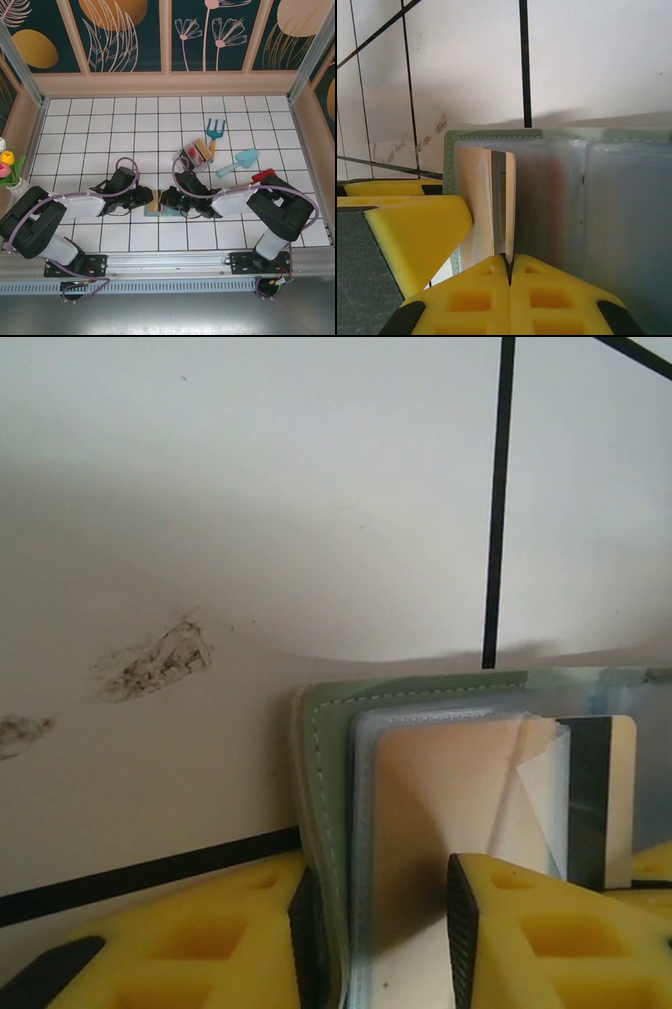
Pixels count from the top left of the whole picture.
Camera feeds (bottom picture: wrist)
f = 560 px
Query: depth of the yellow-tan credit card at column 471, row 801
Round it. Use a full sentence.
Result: By my estimate, the yellow-tan credit card at column 471, row 801 is 4 inches from the camera.
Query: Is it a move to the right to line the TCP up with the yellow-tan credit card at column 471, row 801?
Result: yes
